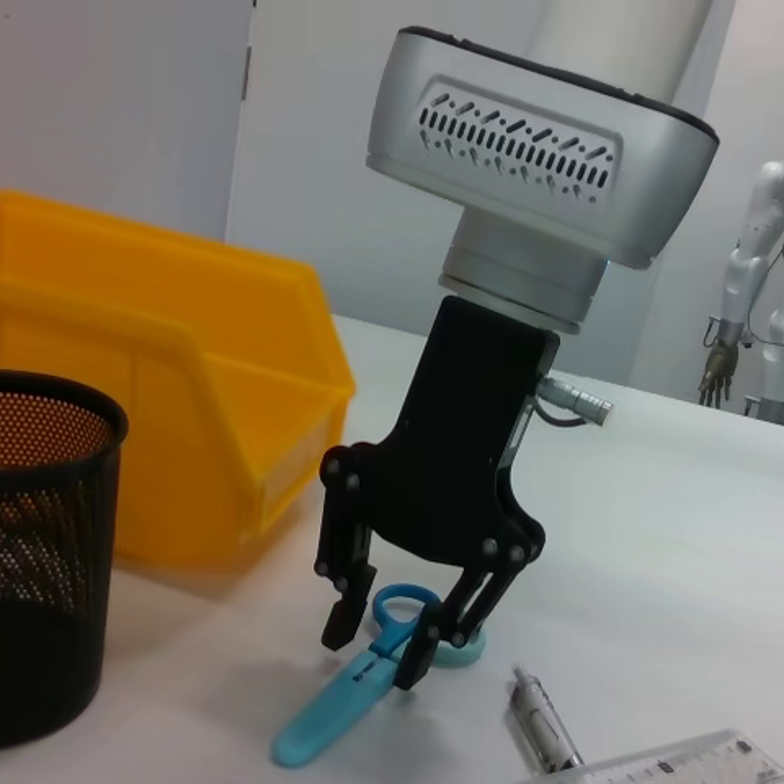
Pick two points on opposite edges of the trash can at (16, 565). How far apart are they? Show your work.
Physical size ~ 12.8 cm
Edge pixels: (16, 373), (16, 742)
Size in the image = 742 - 373 = 369 px
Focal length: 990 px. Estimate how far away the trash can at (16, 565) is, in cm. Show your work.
Depth = focal length * physical size / size in the image = 990 * 12.8 / 369 = 34.3 cm
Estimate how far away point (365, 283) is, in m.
0.908
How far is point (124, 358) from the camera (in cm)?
40.9
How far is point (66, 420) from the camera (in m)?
0.367
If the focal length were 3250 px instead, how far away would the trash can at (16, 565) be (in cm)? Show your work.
Depth = focal length * physical size / size in the image = 3250 * 12.8 / 369 = 112.7 cm
